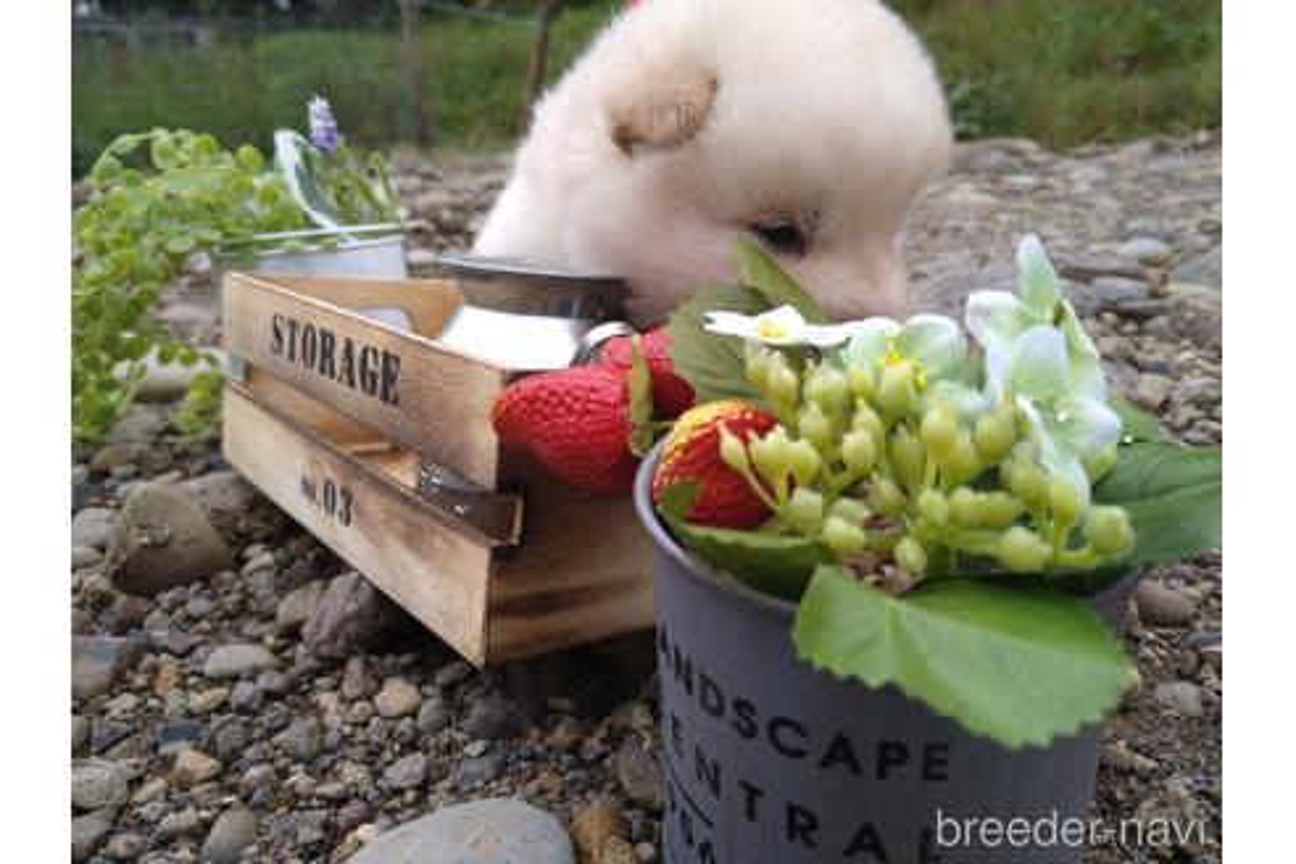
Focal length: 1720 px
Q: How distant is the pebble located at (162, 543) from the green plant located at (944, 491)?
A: around 328 mm
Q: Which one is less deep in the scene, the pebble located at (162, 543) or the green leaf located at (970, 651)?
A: the green leaf
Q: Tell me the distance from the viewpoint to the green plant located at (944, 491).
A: around 358 mm
